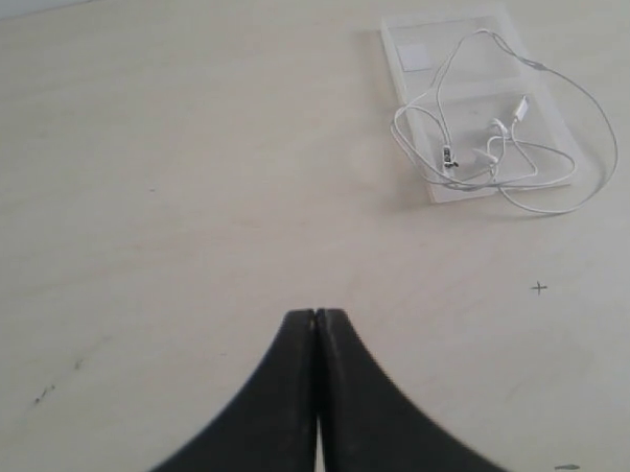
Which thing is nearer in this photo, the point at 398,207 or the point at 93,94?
the point at 398,207

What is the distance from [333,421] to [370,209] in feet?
1.00

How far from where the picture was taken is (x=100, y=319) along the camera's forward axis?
1.118 ft

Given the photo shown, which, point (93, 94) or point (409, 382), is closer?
point (409, 382)

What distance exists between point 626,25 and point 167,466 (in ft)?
1.79

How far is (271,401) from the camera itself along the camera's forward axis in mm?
80

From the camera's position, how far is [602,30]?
462 mm

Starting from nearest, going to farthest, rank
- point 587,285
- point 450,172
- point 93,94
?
1. point 587,285
2. point 450,172
3. point 93,94

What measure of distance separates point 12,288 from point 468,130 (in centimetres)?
35.4

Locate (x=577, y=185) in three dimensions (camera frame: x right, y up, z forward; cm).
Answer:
(19.4, 3.8, 38.6)

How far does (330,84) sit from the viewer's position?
0.43 metres

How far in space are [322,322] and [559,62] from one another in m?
0.43

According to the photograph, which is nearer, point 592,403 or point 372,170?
point 592,403

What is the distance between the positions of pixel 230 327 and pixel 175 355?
38 millimetres

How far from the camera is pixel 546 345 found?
33.1cm

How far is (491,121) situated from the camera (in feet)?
1.36

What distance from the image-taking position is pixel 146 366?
0.33 m

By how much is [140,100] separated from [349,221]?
8.20 inches

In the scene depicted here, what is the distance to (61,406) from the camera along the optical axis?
31.6 cm

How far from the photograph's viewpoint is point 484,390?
319 mm

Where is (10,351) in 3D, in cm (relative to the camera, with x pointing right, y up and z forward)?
(-19.3, -7.3, 33.2)

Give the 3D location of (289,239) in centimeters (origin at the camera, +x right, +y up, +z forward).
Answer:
(-1.8, -0.3, 36.6)

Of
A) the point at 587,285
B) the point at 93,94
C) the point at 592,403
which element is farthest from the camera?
the point at 93,94
